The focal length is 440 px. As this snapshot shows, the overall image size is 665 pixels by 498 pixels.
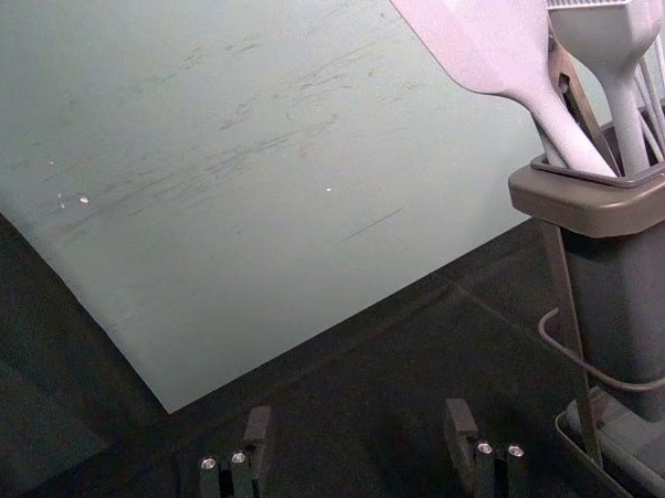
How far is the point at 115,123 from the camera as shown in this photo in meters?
0.59

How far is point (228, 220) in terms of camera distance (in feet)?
2.22

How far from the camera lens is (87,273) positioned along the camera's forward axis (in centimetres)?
63.5

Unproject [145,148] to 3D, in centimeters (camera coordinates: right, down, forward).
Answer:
(-26.2, -14.1, 61.1)

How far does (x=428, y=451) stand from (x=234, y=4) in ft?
1.94

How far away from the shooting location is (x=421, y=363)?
352mm

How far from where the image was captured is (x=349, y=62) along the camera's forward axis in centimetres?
66.0

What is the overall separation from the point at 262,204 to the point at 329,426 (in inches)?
16.55

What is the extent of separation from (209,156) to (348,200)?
0.23 m

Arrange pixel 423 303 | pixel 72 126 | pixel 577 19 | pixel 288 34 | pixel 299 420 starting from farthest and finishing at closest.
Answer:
pixel 288 34 → pixel 72 126 → pixel 423 303 → pixel 299 420 → pixel 577 19

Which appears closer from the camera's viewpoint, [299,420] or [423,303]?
[299,420]

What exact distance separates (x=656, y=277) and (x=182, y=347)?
2.233 feet

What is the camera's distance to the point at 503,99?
29.82 inches

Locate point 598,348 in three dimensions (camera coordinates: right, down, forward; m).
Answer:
(0.123, 0.046, 0.198)

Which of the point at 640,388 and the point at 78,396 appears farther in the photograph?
the point at 78,396

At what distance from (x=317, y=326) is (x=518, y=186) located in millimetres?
632

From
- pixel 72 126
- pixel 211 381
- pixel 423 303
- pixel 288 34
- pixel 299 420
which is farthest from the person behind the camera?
pixel 211 381

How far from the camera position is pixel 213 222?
0.67 meters

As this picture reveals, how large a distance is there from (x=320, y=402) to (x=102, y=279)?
0.44 meters

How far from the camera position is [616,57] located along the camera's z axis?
5.69 inches

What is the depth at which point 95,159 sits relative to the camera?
0.60 m

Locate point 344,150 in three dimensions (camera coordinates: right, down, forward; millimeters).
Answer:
(19, -158, 699)

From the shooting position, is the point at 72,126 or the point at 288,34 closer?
the point at 72,126
